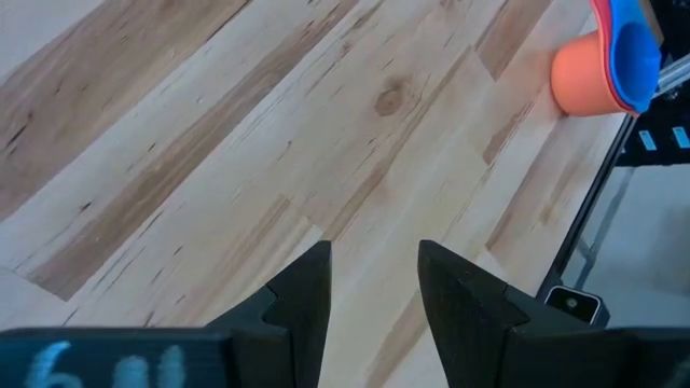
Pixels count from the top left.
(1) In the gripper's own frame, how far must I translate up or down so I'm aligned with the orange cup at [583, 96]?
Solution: Up by 3.3 cm
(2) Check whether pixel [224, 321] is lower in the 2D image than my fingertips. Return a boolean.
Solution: True
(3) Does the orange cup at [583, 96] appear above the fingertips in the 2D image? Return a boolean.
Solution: True
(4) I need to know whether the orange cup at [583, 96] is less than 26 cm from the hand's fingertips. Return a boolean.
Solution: False
